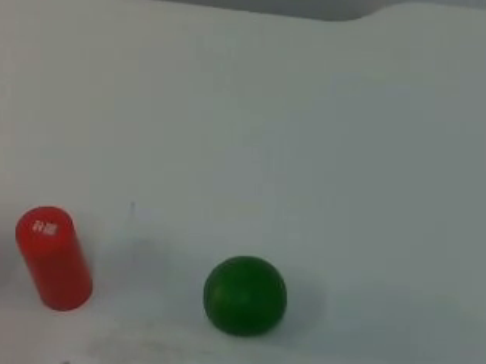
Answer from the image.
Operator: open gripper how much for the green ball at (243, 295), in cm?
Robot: 4.4
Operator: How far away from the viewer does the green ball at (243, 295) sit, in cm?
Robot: 48.7
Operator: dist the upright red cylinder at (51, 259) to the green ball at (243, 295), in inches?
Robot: 3.9
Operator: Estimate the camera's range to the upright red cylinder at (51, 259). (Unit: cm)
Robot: 47.7
